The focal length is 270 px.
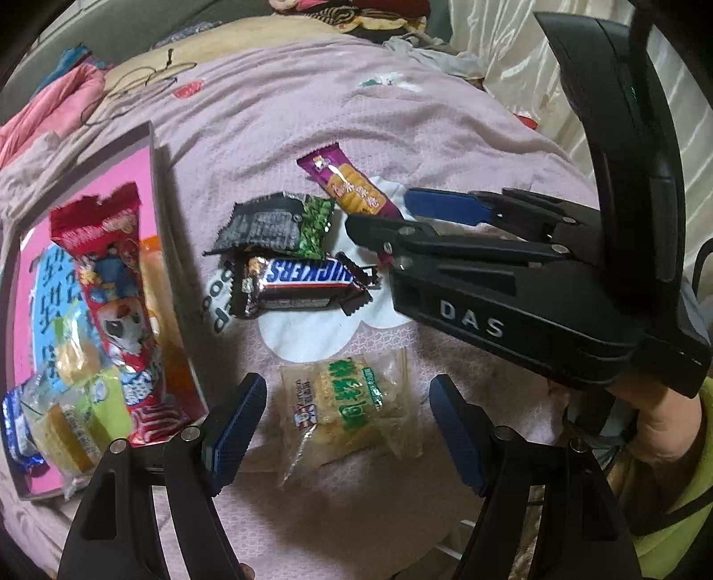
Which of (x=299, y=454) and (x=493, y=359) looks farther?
(x=493, y=359)

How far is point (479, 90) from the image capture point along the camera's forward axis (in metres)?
0.32

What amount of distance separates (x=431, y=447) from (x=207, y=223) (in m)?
0.20

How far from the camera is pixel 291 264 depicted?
0.476 feet

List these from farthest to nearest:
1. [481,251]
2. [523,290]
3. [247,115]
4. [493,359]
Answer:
[247,115] → [493,359] → [481,251] → [523,290]

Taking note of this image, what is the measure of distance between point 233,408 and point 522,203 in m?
0.16

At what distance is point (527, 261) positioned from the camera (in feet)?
0.26

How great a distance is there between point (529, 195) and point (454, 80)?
15.13 inches

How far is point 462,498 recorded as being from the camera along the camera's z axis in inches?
4.57

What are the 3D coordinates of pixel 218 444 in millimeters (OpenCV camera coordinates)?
(-39, 41, 67)

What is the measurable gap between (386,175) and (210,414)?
18.4 centimetres

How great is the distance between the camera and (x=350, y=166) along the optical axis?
16.1cm

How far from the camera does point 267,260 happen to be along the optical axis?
0.473 feet

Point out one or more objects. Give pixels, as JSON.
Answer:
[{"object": "clear rice-cracker packet", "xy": [348, 410]}]

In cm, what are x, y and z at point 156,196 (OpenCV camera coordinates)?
(-12.9, -7.2, 13.9)

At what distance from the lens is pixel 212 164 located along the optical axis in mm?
191

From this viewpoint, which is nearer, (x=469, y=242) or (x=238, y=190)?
(x=469, y=242)

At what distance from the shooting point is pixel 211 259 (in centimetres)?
15.5
